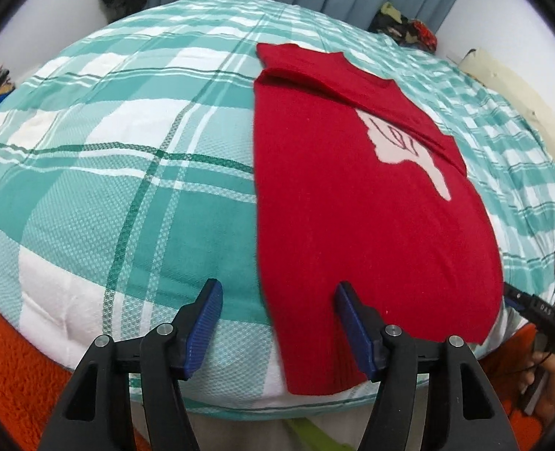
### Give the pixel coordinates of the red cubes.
I don't see the red cubes anywhere in the frame.

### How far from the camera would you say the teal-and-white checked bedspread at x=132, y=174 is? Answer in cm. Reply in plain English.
Roughly 12.2 centimeters.

